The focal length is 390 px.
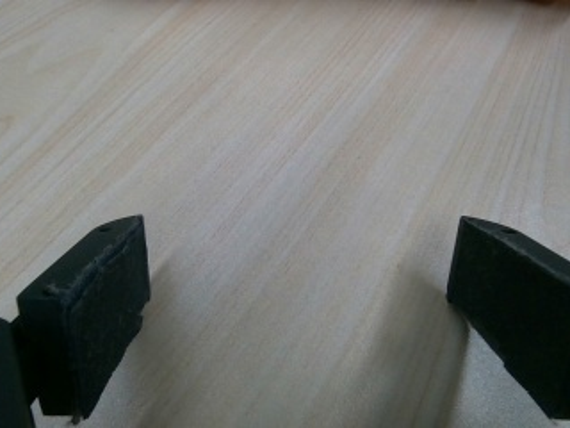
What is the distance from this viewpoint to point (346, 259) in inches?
4.30

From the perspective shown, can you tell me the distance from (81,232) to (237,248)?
0.151 feet

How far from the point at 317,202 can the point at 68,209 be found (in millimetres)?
75

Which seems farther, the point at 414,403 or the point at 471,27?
the point at 471,27

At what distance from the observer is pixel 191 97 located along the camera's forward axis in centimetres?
13.5

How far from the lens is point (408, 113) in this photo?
0.14 metres

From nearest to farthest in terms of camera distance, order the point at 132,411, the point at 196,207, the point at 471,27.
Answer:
the point at 132,411
the point at 196,207
the point at 471,27

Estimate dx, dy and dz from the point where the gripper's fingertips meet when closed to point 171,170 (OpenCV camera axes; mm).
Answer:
(-40, -21, 7)

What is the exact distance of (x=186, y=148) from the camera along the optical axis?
125 mm

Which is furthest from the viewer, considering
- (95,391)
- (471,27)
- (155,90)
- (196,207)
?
(471,27)

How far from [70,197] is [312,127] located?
0.08 meters

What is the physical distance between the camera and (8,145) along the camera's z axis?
4.81 inches

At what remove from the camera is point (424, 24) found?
0.16 metres

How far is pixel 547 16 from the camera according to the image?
164 millimetres

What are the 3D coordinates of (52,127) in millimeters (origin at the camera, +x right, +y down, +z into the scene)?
(-79, -29, 126)

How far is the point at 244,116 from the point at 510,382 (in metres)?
0.11

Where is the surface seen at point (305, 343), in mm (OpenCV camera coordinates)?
(5, 33, 98)

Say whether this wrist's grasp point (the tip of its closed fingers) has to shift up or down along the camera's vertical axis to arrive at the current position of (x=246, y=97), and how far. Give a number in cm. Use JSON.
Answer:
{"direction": "up", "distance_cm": 4.9}

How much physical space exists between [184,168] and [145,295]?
0.05 meters

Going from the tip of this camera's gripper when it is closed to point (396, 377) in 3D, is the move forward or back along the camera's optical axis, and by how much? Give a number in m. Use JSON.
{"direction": "back", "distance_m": 0.018}

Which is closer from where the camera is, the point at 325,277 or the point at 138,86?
the point at 325,277

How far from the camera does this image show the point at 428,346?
0.325ft

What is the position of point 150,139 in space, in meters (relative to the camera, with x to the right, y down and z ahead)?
(-0.044, -0.024, 0.126)

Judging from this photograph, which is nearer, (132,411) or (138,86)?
(132,411)

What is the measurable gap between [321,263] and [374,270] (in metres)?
0.01

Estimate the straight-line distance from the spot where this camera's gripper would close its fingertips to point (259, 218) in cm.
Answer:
1.3

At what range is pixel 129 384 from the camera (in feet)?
0.30
